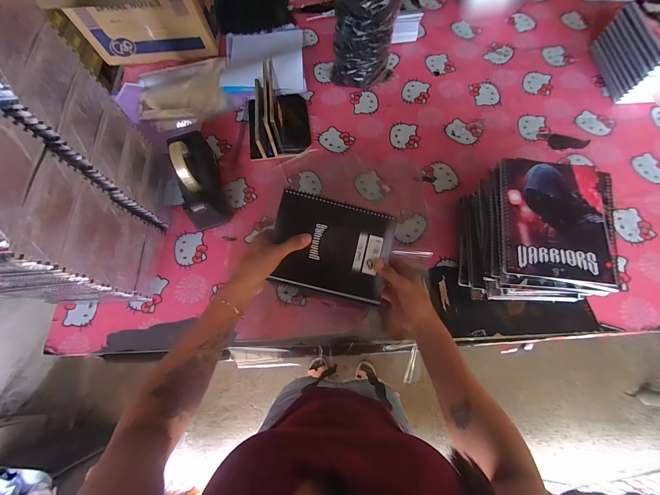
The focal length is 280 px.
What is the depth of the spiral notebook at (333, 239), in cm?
46.7
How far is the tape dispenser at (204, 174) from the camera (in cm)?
62.0
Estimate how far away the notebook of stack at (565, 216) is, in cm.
43.1
